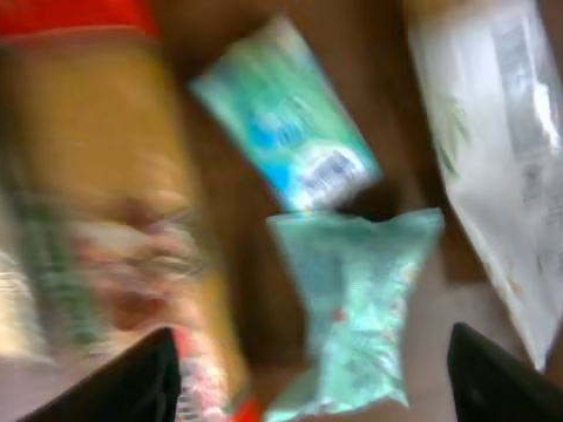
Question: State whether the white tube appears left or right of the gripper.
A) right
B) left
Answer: A)

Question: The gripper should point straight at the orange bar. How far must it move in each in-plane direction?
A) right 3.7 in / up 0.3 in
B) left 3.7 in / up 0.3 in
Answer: B)

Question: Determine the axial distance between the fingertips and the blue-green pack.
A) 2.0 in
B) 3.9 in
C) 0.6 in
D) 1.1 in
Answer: B)

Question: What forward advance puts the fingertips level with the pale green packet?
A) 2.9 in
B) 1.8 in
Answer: A)

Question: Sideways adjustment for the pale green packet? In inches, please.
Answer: right 0.6 in

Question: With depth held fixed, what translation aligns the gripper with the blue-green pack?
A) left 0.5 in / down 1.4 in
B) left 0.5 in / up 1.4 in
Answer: B)

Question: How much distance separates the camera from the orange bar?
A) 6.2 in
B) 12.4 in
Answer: A)

